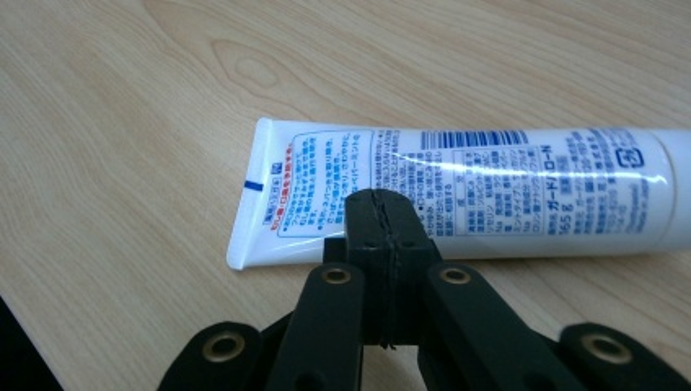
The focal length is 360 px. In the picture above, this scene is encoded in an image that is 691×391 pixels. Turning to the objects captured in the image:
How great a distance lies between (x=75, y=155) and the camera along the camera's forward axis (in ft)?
0.498

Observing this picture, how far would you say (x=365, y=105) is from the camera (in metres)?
0.156

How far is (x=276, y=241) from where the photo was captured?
12.5 cm

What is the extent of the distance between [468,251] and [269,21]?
151mm

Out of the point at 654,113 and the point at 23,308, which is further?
the point at 654,113

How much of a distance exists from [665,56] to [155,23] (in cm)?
24.8

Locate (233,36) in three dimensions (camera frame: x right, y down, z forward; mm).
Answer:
(-56, -80, 178)

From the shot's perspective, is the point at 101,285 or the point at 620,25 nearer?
the point at 101,285

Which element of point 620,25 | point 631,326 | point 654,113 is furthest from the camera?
point 620,25

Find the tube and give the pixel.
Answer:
[506,180]

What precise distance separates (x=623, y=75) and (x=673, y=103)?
0.022 metres

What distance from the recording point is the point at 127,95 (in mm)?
165

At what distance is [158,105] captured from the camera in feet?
0.530

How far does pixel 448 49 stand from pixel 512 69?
30mm

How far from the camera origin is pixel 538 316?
4.55 inches

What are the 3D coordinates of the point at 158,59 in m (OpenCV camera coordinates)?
(-0.092, -0.067, 0.174)

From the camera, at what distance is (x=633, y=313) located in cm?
11.5

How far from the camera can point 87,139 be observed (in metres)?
0.155
